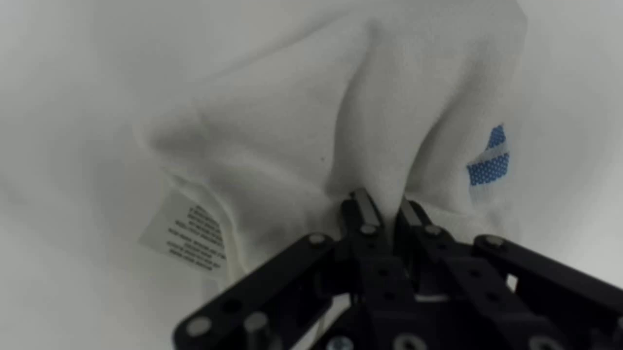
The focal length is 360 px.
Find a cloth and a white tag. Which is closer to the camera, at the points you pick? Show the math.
Cloth: pixel (357, 110), depth ≈ 15.1 cm
White tag: pixel (182, 231), depth ≈ 17.4 cm
Compare the depths: 15.1 < 17.4
Closer: cloth
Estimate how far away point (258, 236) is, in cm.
16.1
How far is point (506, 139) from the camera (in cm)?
17.2
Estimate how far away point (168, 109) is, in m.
0.15
